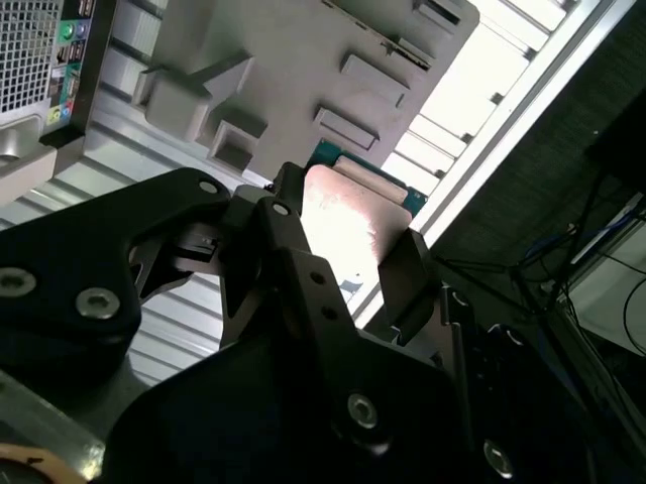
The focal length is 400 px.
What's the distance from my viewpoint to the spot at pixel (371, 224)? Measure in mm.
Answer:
152 mm
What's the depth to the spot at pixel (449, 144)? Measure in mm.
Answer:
360 mm
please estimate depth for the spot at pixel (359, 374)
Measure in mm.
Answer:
70 mm
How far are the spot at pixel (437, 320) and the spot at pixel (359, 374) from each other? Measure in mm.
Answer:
51 mm
